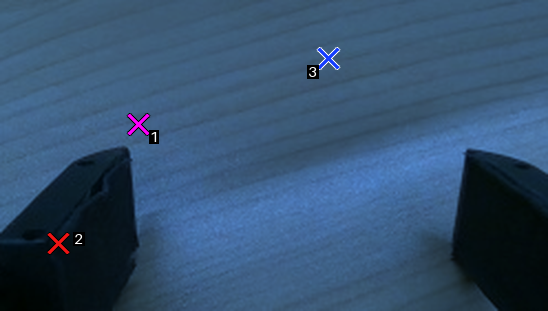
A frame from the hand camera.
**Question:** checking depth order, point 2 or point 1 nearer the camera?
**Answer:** Point 2

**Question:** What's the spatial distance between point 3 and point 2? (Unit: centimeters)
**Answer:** 9.1 cm

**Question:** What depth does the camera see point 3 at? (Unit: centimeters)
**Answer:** 13.1 cm

